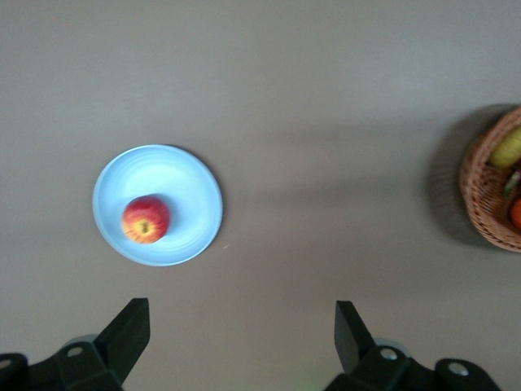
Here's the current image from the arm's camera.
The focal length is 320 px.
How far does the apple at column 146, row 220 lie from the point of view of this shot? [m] 0.459 metres
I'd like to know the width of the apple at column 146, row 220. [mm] 67 millimetres
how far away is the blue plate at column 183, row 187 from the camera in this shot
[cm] 50.9 centimetres
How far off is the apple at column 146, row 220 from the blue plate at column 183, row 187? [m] 0.082 metres
